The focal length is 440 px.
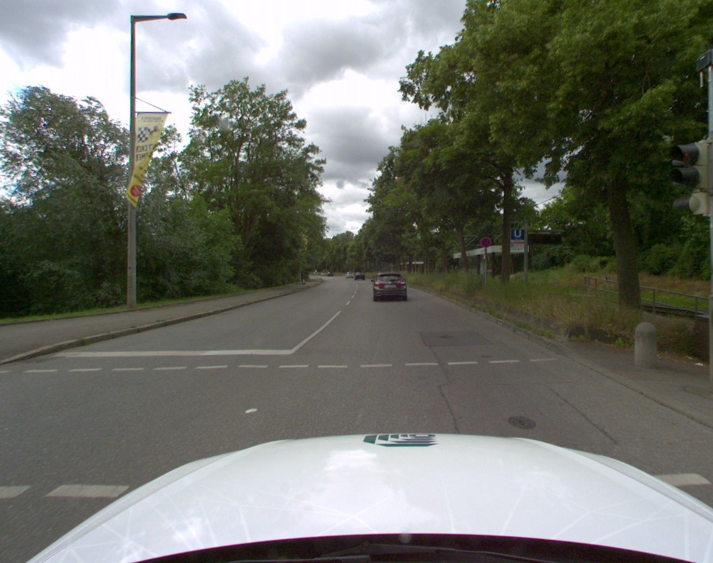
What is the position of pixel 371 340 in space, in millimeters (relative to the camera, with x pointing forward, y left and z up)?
(10231, -387, -1350)

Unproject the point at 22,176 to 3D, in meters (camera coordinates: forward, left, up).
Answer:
(20.99, 14.88, 4.68)

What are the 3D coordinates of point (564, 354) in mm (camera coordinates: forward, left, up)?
(7425, -3648, -1257)

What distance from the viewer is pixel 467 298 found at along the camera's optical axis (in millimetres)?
18009

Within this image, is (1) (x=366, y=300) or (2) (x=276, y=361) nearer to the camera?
(2) (x=276, y=361)

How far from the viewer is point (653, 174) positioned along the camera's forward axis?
22.8 feet

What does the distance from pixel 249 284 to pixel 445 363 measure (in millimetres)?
29681

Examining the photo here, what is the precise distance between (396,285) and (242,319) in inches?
332

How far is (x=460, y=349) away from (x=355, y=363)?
2269 mm

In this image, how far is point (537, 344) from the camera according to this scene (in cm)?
856

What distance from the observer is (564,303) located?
10244mm

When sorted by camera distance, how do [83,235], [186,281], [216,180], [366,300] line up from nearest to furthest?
[83,235]
[366,300]
[186,281]
[216,180]

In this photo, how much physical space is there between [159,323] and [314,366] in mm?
8483

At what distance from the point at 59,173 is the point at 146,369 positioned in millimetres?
16089

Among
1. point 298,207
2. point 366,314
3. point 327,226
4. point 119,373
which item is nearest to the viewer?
point 119,373

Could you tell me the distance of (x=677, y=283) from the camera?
26.5 metres

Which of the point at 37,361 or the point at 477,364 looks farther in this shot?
the point at 37,361

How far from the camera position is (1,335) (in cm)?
1116

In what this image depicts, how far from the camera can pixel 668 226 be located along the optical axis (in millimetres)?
31844

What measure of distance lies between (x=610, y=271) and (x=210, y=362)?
126 ft

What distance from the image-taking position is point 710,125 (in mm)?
4926

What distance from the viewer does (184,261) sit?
1119 inches

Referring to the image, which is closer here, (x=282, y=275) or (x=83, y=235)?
(x=83, y=235)
